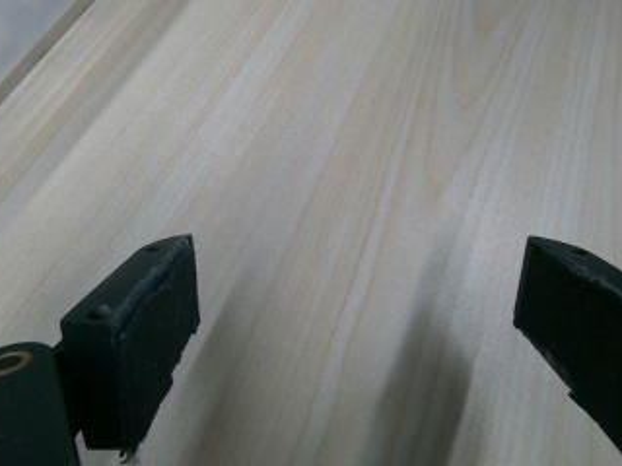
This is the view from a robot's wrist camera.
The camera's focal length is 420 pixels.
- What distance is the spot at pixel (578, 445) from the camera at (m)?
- Along the camera's viewing axis, the spot at pixel (578, 445) is 0.110 meters out.
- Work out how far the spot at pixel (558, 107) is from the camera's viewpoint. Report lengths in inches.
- From the viewpoint of this photo, the spot at pixel (558, 107) is 6.2 inches away.
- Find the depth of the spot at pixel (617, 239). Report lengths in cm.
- The distance from the camera to the spot at pixel (617, 239) is 13.6 centimeters.
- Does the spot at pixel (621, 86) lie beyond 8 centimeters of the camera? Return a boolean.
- True
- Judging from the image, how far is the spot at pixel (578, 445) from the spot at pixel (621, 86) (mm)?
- distance from the spot at pixel (578, 445) to the spot at pixel (621, 86) is roughly 138 millimeters
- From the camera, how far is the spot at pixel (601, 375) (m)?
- The estimated depth of the spot at pixel (601, 375) from the camera is 0.071 meters.
